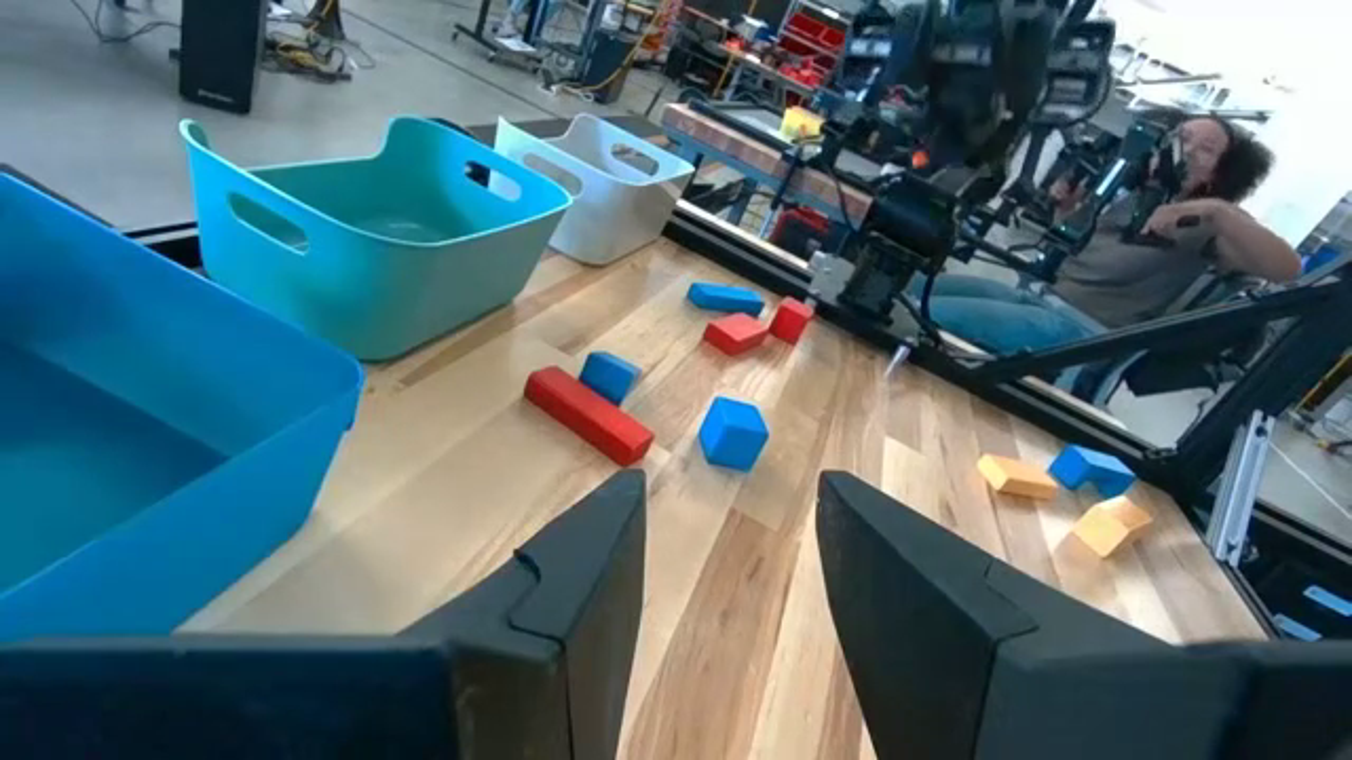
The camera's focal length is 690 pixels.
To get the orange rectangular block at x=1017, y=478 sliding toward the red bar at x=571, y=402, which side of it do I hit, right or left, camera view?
right
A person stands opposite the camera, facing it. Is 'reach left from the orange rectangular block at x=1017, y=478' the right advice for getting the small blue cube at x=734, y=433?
no
